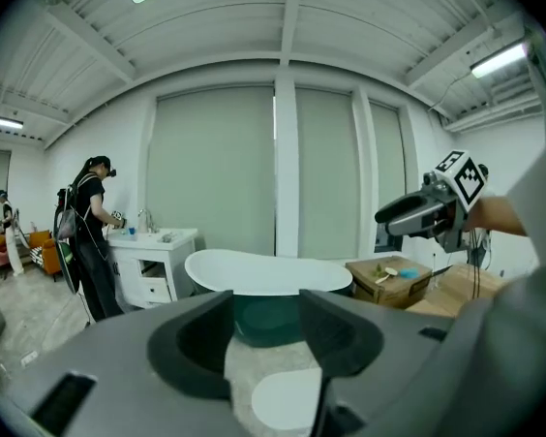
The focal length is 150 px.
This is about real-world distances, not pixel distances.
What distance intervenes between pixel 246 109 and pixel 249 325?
6.579 ft

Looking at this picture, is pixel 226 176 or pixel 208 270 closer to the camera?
pixel 208 270

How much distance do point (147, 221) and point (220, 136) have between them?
1216 mm

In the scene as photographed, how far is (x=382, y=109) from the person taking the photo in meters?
1.530

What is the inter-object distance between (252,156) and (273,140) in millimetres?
290

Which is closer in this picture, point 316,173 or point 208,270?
point 208,270

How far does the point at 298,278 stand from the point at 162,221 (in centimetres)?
161.2

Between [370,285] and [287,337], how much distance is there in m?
0.704

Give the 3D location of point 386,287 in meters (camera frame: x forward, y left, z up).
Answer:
(0.790, -0.767, -0.460)

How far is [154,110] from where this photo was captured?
1301 mm

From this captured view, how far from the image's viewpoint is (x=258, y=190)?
1503mm

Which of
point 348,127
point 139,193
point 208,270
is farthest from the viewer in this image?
point 348,127

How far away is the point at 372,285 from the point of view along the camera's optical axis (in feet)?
2.856

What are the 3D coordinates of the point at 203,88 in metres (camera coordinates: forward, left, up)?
(1.324, 0.831, 1.591)

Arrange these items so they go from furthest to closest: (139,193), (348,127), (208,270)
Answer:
1. (348,127)
2. (139,193)
3. (208,270)

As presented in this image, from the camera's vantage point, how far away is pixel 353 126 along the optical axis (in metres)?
1.515

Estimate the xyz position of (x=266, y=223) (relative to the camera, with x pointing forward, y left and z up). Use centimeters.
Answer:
(153.7, 6.6, -5.1)

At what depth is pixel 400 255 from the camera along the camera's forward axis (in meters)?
1.677

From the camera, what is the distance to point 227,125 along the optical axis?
1.421 m

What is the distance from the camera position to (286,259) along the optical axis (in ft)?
4.394

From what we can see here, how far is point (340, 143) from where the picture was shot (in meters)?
1.520

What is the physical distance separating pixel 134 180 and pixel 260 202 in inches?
58.64
